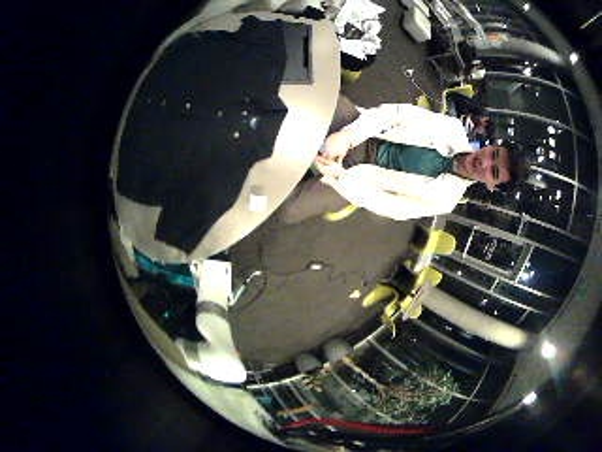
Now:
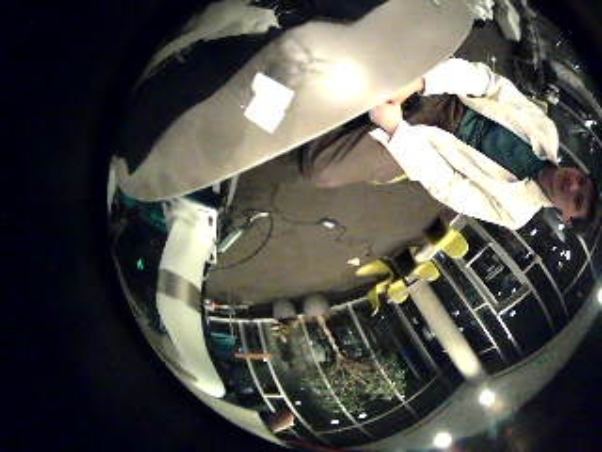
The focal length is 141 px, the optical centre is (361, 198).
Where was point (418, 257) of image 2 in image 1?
[416, 268]
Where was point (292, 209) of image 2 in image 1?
[280, 263]
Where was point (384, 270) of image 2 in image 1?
[388, 292]
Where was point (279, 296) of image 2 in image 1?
[297, 351]
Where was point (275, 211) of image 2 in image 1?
[265, 269]
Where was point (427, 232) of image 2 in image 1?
[414, 242]
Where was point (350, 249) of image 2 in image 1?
[347, 283]
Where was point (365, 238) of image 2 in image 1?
[356, 268]
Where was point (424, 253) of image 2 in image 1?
[419, 263]
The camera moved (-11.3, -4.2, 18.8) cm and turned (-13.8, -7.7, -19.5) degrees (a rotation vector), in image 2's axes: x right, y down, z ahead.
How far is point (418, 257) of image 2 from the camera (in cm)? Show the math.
Same point in image 1: (416, 268)
Lens distortion: too large to triangulate
Depth ≈ 308.4 cm
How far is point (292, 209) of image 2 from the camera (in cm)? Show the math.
Same point in image 1: (280, 263)
Lens distortion: too large to triangulate
Depth ≈ 107.6 cm
